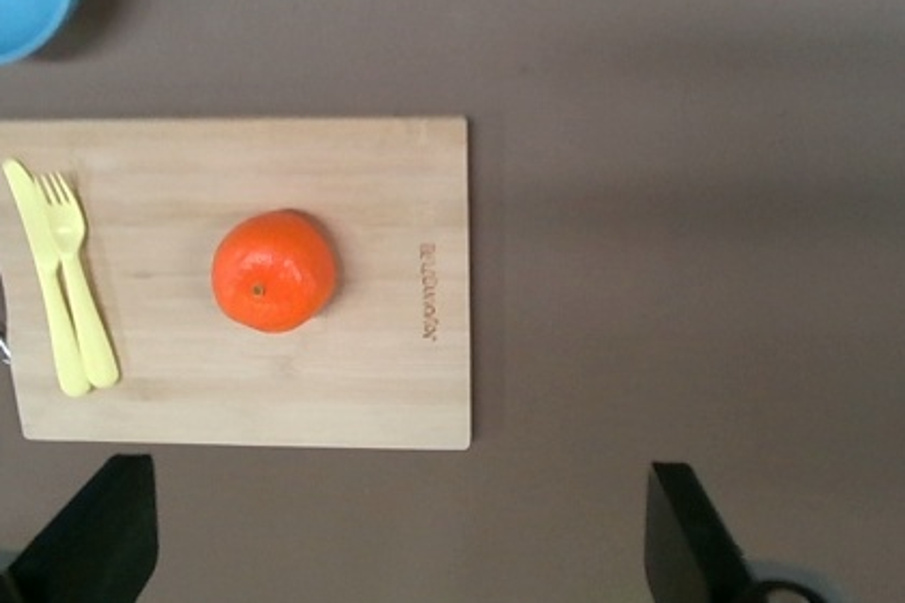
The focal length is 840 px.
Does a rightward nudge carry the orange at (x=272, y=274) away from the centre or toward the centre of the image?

Toward the centre.

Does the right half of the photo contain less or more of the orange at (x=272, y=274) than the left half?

Less.

